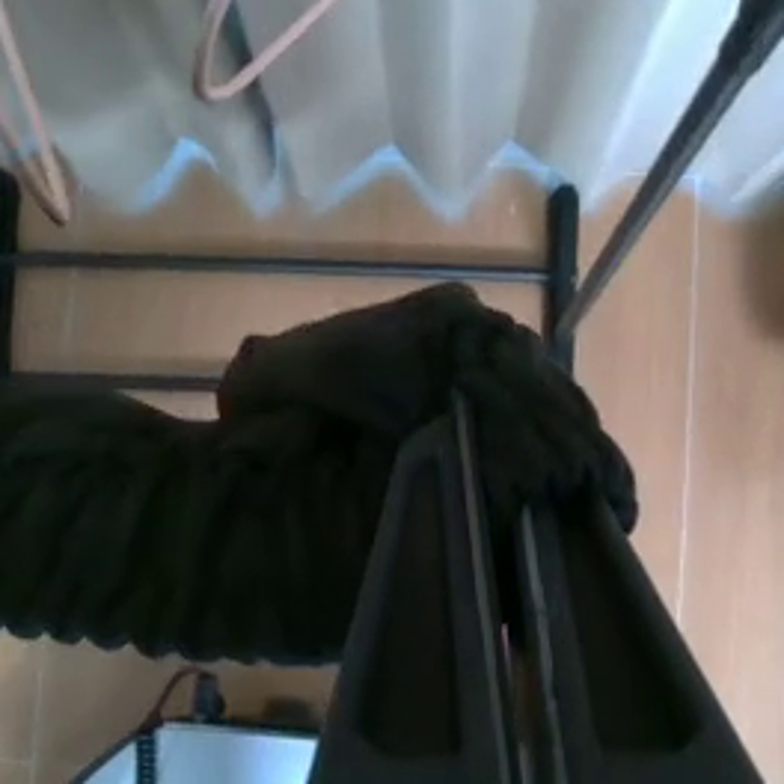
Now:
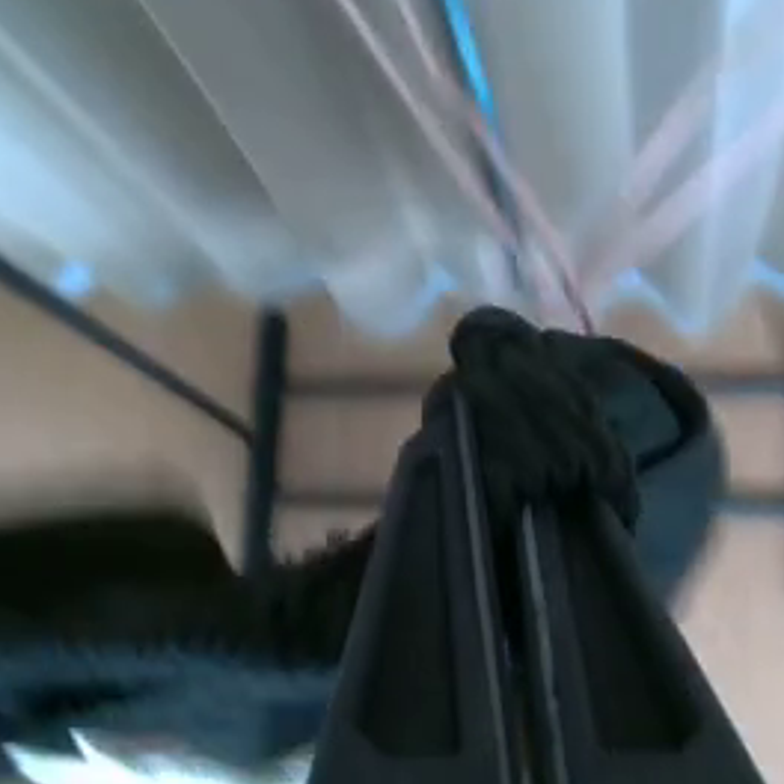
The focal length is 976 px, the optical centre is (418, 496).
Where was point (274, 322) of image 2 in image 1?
[4, 184]
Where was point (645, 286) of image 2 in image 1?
[404, 163]
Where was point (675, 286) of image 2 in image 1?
[431, 164]
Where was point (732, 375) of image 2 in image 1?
[488, 259]
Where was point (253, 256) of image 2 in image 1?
out of view
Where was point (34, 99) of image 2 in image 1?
out of view
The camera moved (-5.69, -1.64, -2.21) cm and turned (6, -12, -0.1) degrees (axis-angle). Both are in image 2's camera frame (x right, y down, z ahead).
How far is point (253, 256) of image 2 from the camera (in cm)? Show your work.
Same point in image 1: out of view, so can't triangulate
Depth ≈ 132.2 cm
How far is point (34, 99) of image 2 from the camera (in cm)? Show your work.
Same point in image 1: out of view, so can't triangulate
Depth ≈ 103.0 cm
